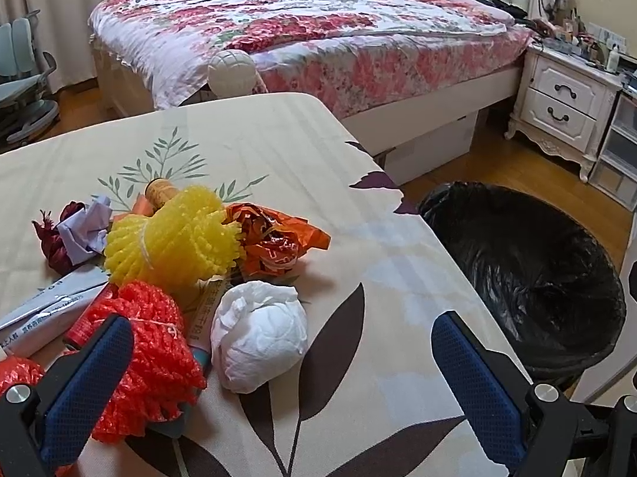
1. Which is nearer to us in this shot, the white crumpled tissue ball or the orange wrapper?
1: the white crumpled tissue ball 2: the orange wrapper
1
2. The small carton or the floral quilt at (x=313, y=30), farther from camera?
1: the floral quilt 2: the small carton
1
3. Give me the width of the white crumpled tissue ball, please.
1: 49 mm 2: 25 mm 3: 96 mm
1
